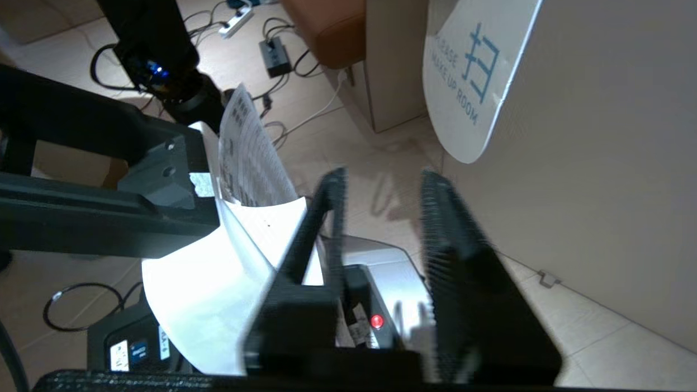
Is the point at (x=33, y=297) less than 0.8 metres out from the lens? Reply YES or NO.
NO
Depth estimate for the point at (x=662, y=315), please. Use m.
0.753 metres
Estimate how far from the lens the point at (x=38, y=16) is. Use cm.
198.2 centimetres
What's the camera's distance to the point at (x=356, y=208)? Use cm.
115.5 centimetres
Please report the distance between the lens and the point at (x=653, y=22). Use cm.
38.6 centimetres
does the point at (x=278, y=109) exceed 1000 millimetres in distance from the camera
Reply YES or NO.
YES
